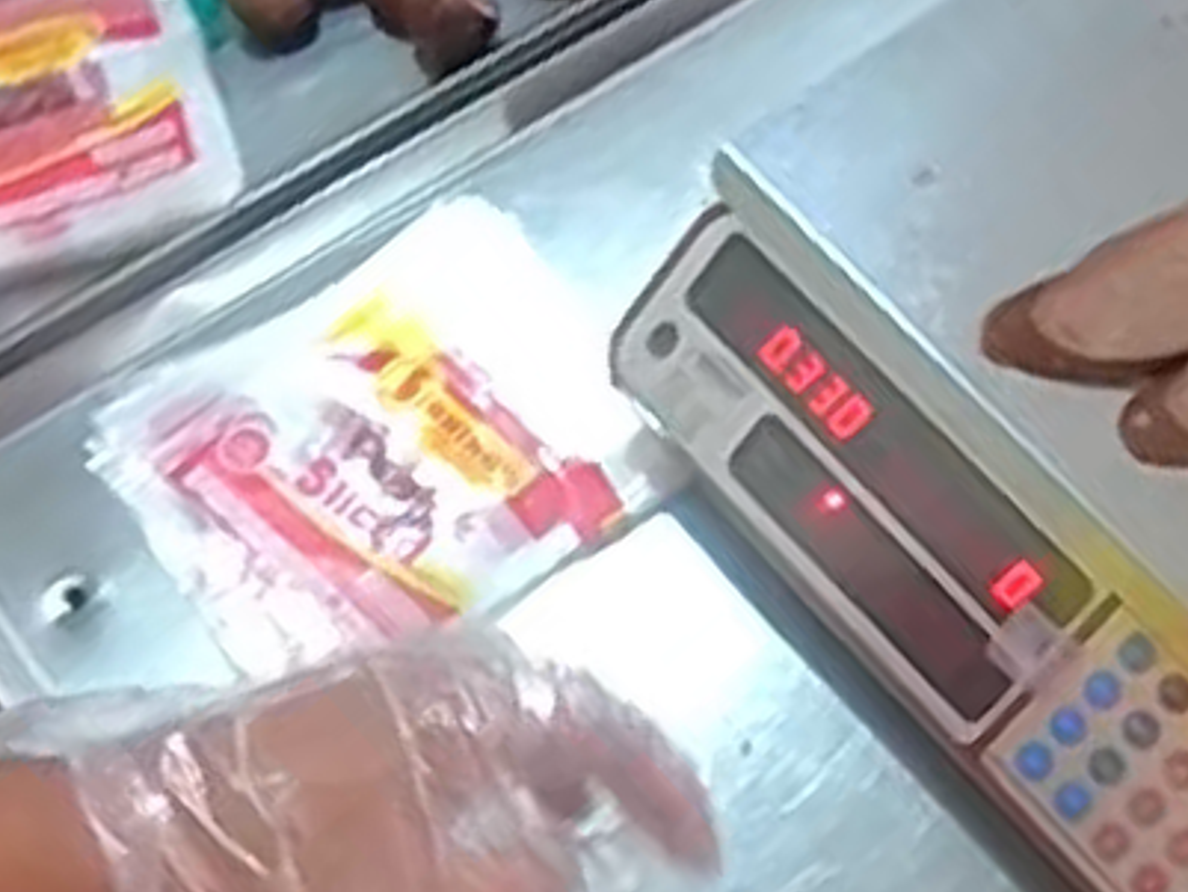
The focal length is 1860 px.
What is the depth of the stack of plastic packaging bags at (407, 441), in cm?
73.7
